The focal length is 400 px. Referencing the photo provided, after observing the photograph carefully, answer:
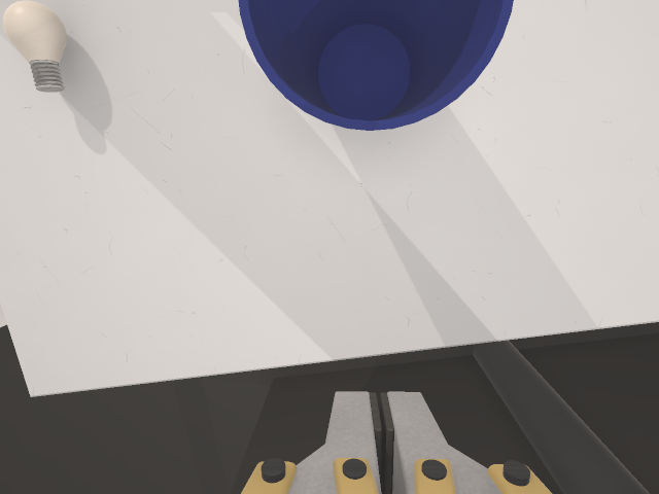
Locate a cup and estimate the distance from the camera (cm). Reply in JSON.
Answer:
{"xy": [374, 55], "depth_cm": 22.2}

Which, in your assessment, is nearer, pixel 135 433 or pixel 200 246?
pixel 200 246

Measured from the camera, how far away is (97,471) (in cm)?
103.7

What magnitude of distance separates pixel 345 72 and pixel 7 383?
1.214 metres

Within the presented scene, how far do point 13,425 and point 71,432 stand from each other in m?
0.153

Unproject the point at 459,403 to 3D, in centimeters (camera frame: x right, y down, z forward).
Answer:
(24.5, 29.5, 74.6)

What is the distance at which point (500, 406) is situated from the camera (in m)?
0.721

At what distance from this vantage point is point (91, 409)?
100.2 centimetres

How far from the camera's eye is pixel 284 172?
0.790 feet

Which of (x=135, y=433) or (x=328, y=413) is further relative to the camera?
(x=135, y=433)

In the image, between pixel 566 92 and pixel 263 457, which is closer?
pixel 566 92

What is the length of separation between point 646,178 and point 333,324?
20.4cm

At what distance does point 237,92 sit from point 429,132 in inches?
4.54

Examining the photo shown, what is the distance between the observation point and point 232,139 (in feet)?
0.783

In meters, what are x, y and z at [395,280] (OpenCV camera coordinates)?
(0.042, 0.021, 0.250)

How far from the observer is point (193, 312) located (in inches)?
10.29

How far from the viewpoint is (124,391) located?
3.240ft

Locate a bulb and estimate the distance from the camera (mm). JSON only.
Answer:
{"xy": [37, 41], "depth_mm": 212}

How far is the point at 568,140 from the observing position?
8.98 inches
